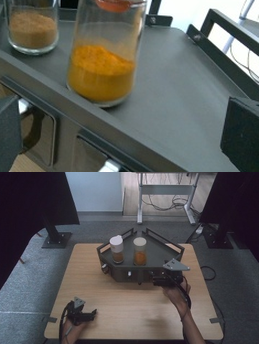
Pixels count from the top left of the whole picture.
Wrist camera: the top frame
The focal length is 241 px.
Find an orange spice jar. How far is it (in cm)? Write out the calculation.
Location: (109, 32)
Endpoints: (75, 27), (141, 36)
Apparent span = √((141 − 75)² + (36 − 27)²) = 67 px
Actual span ≈ 5.4 cm
Distance = focal length × actual span / apparent span = 241 × 5.4 / 67 = 19.4 cm
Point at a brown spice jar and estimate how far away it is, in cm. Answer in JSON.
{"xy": [32, 11], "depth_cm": 24.5}
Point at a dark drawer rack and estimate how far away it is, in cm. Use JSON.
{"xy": [197, 115], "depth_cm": 24.1}
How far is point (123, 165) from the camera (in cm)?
19.1
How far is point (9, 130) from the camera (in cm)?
9.1
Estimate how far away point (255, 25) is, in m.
1.541
